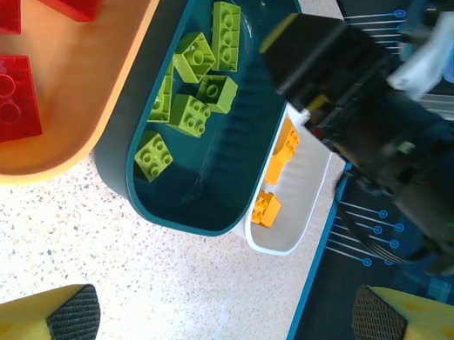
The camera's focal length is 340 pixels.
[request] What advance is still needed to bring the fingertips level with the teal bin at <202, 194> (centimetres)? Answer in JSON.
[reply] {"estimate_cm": 23.0}
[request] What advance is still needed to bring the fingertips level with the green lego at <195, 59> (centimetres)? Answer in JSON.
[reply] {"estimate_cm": 25.5}
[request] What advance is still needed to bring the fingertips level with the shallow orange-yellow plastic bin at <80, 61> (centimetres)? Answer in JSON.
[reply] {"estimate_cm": 16.8}
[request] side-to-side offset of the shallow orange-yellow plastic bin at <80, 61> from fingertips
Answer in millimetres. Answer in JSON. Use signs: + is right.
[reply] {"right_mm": -99}
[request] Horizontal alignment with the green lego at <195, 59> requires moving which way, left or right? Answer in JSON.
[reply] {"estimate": "left"}
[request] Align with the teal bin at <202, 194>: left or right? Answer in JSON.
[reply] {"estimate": "left"}
